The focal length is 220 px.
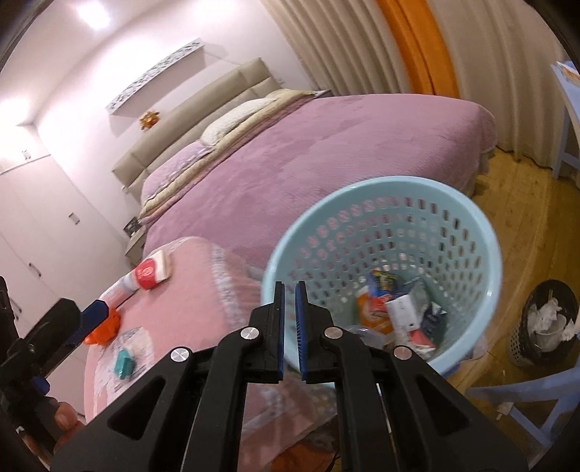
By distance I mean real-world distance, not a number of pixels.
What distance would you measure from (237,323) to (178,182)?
151.0 centimetres

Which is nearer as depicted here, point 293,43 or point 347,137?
point 347,137

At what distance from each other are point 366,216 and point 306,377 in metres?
0.290

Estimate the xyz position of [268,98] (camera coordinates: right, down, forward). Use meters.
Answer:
(-0.186, -1.152, 1.624)

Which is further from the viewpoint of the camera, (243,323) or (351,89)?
(351,89)

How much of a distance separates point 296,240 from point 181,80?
7.711 feet

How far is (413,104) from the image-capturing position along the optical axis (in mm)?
766

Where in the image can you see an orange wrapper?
(103, 329)

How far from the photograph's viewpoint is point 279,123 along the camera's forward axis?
146.7 cm

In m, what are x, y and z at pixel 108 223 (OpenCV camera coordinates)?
(-2.007, -0.132, 1.856)

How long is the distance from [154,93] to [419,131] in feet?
7.549

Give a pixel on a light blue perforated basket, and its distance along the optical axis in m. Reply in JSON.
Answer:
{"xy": [452, 232], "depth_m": 0.231}

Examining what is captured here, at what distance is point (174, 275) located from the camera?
353 millimetres

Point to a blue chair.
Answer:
[525, 395]

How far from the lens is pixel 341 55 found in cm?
149.7

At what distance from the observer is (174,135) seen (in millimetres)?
1749

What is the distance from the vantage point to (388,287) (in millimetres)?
365

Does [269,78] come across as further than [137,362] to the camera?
Yes

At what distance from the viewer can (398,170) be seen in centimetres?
54.6

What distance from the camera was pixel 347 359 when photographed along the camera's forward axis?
0.067 m
